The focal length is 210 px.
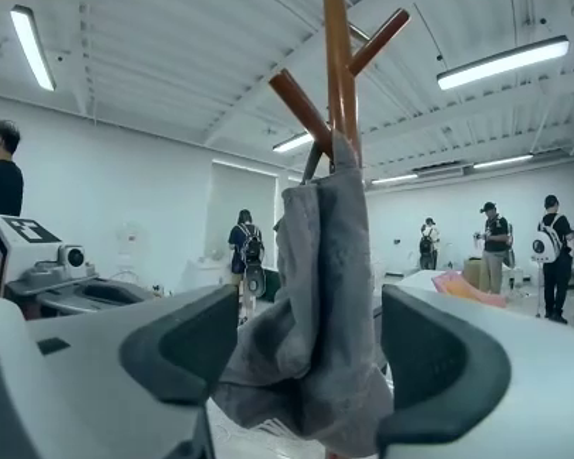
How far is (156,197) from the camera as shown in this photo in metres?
2.965

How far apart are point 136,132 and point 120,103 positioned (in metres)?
0.479

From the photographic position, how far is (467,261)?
3670 mm

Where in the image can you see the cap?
(318, 319)

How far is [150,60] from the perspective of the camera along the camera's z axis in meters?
1.546

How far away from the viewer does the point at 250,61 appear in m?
1.643

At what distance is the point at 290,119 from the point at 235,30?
151.1cm

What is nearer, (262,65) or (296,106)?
(296,106)

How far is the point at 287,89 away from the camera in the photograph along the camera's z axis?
5.26 inches

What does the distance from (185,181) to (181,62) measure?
1901mm

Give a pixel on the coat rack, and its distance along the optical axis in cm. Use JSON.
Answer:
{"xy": [338, 65], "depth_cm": 18.2}

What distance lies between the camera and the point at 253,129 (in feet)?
10.056

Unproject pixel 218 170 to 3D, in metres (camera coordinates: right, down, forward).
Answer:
(-1.221, -1.004, 3.578)

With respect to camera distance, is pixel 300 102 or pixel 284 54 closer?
pixel 300 102

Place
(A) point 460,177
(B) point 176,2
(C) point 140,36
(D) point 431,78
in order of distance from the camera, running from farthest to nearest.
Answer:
(A) point 460,177, (D) point 431,78, (C) point 140,36, (B) point 176,2

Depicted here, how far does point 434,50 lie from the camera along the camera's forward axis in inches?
46.84

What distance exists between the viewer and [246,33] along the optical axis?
4.245ft

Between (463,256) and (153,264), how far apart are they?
19.674 feet

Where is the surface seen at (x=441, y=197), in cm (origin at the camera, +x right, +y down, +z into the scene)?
(359.9, -60.9, 419.5)
